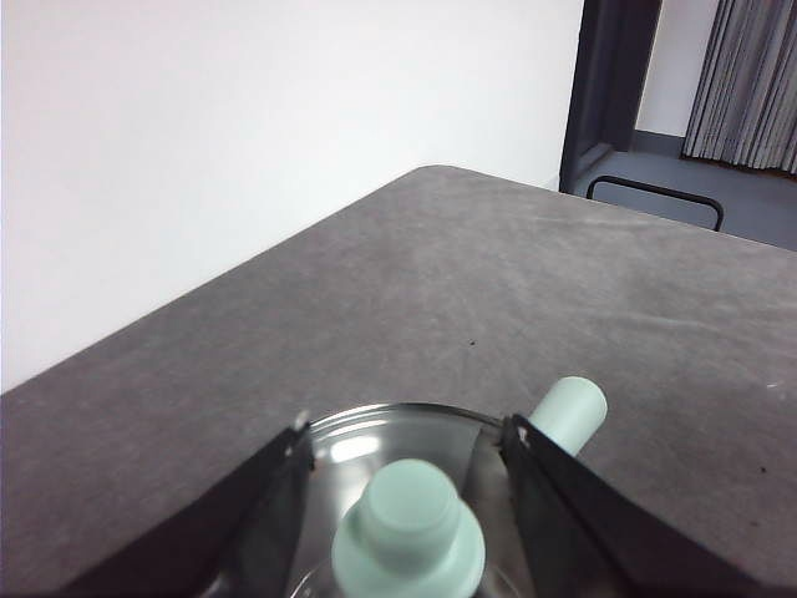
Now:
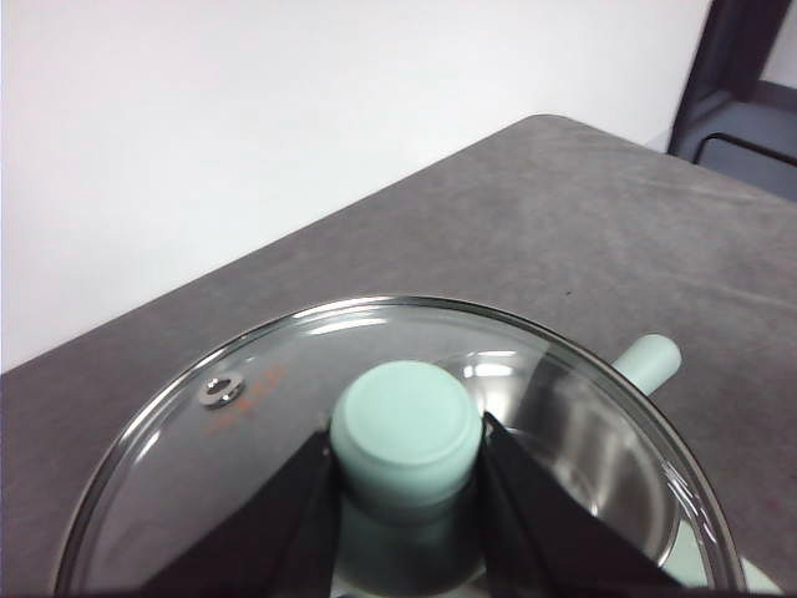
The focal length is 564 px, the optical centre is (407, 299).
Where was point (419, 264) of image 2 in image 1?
[300, 333]
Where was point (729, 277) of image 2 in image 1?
[638, 304]
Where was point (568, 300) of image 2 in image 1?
[473, 351]
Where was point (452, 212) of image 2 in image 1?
[338, 271]
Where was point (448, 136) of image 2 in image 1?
[328, 192]
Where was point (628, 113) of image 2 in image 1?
[515, 162]
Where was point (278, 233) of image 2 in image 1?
[127, 318]
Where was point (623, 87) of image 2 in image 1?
[505, 136]
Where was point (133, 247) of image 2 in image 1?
out of view
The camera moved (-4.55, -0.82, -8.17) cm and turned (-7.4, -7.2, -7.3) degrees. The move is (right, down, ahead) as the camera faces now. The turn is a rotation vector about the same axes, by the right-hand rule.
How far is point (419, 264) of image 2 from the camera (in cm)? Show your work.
Match in image 1: (300, 333)
Lens distortion: small
Corrected for the turn = (300, 333) rotated by (7.4, 7.2, 7.3) degrees = (373, 251)
Disparity in x = 373 - 419 = -46 px
Pixels from centre = 373 - 407 = -34 px
Depth = (focal length * move right - pixels from centre * move ahead) / disparity = (564 * (-4.55) - (-34) * (-8.17)) / (-46) = (-2566.2 - 277.78) / (-46) = -2843.98 / (-46) = 61.8 cm
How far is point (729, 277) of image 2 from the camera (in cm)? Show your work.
Match in image 1: (638, 304)
Lens distortion: small
Corrected for the turn = (638, 304) rotated by (7.4, 7.2, 7.3) degrees = (729, 265)
Disparity in y = 265 - 277 = -12 px
Pixels from centre = 265 - 299 = -34 px
Depth = (focal length * move down - pixels from centre * move ahead) / disparity = (564 * (-0.82) - (-34) * (-8.17)) / (-12) = (-462.48 - 277.78) / (-12) = -740.26 / (-12) = 61.7 cm
